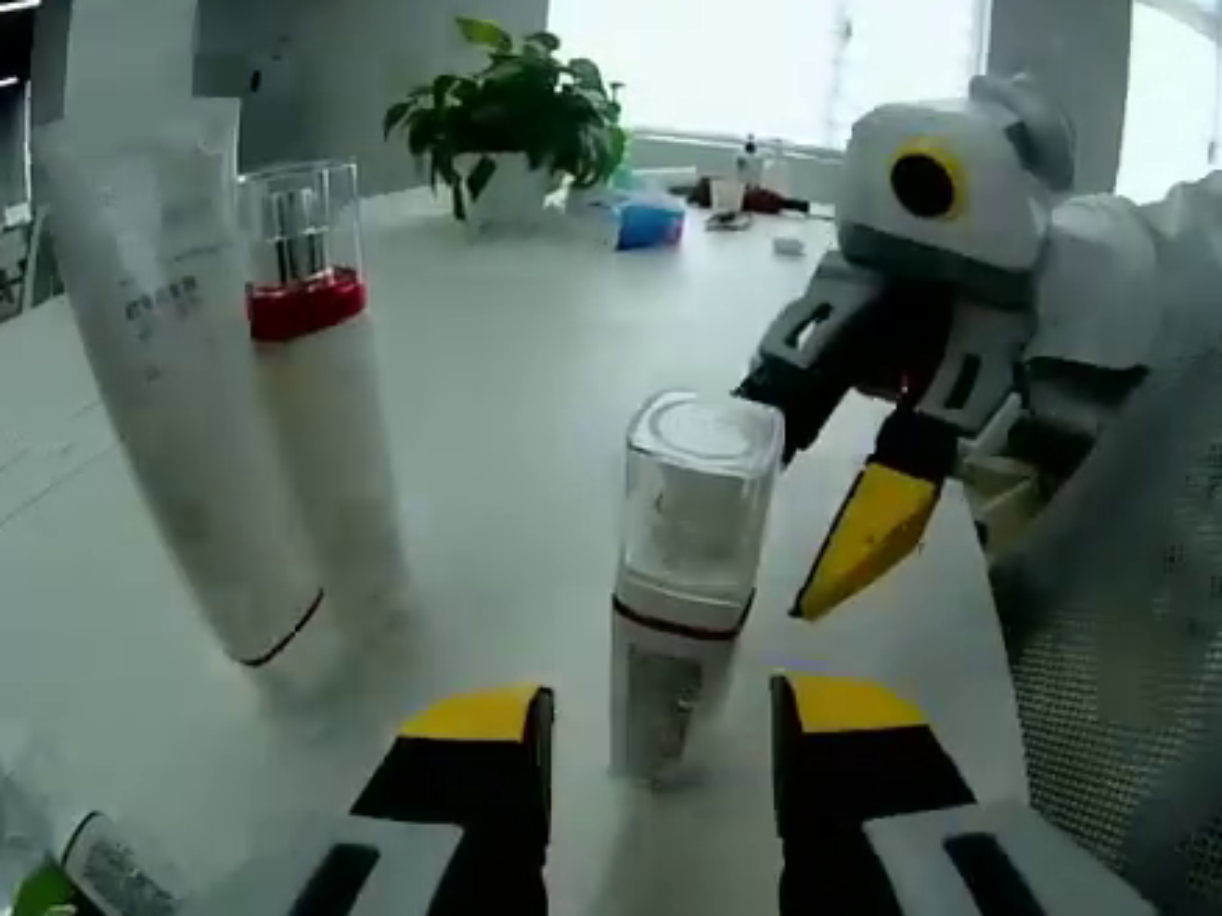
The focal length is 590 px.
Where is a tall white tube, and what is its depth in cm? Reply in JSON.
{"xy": [179, 410], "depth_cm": 10.4}
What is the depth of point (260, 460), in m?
0.14
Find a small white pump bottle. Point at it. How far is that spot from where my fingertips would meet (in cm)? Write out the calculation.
Where the fingertips would meet: at (651, 639), depth ≈ 12.4 cm
Small white pump bottle: at (680, 605), depth ≈ 10.9 cm
Ahead = object depth - fingertip depth = 10.9 - 12.4 = -1.5 cm
Right of the fingertips ≈ 0.6 cm
Down from the fingertips ≈ -1.3 cm
Total distance = √(ahead² + right² + down²) = √((-1.5)² + 0.6² + (-1.3)²) = 2.1 cm
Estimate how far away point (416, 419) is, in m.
0.34
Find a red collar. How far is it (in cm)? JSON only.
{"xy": [310, 307], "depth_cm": 14.2}
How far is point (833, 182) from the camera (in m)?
2.15
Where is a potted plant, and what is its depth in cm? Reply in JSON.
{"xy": [508, 118], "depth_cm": 78.5}
